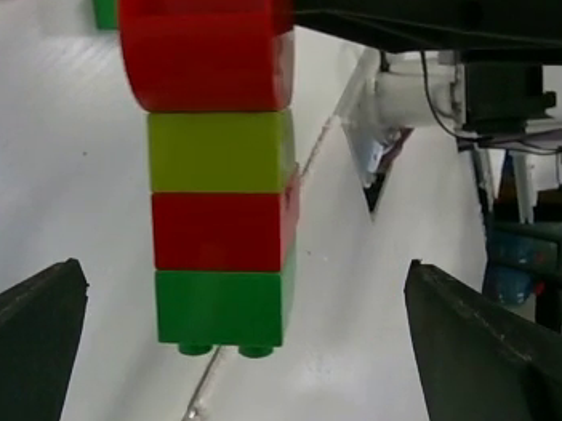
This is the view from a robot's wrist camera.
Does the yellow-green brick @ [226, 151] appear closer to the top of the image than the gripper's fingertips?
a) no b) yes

b) yes

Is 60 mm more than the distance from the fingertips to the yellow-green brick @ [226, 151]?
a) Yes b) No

a) Yes

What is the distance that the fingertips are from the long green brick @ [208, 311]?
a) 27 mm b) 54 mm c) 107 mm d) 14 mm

d) 14 mm

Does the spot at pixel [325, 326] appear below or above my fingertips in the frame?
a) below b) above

a) below

